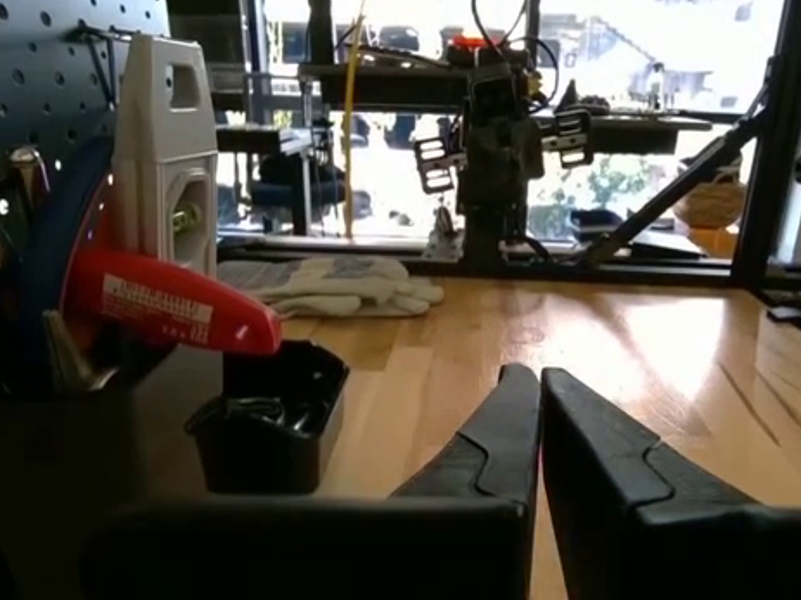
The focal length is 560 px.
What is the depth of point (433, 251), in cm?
80.2
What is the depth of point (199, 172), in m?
0.21
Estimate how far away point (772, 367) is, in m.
0.54
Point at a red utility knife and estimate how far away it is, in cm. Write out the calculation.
Position in the image: (168, 303)
Opposite edges: (166, 338), (186, 270)
Size in pixels = √((186 - 166)² + (338 - 270)²) = 71 px
Physical size ≈ 2.3 cm
Distance = focal length · physical size / size in pixels = 560 · 2.3 / 71 = 18.1 cm
